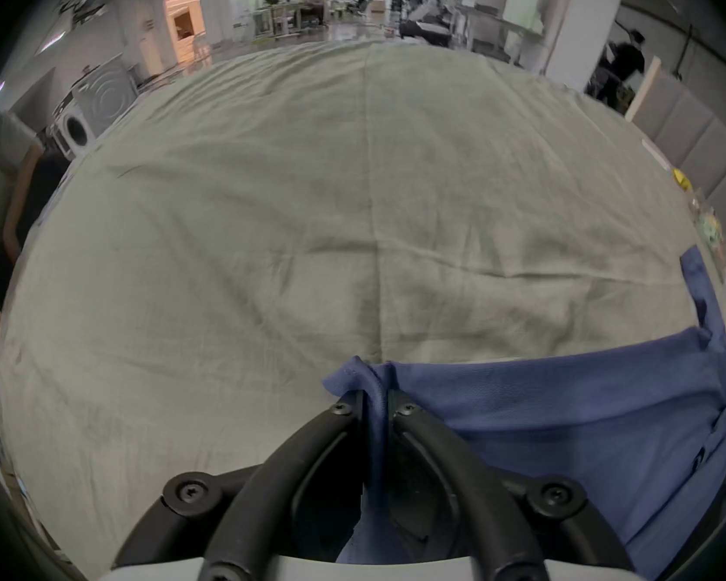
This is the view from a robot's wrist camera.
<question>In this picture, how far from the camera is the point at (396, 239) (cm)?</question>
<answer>Approx. 12.6 cm.</answer>
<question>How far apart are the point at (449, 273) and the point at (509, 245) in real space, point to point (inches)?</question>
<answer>Approx. 1.8 in.</answer>
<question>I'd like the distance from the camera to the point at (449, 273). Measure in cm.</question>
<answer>Approx. 11.8 cm.</answer>
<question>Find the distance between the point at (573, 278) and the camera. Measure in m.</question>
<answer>Approx. 0.117 m.</answer>
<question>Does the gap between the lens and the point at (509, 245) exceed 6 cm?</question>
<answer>Yes.</answer>
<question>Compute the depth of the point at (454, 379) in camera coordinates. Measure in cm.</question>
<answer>Approx. 9.8 cm.</answer>
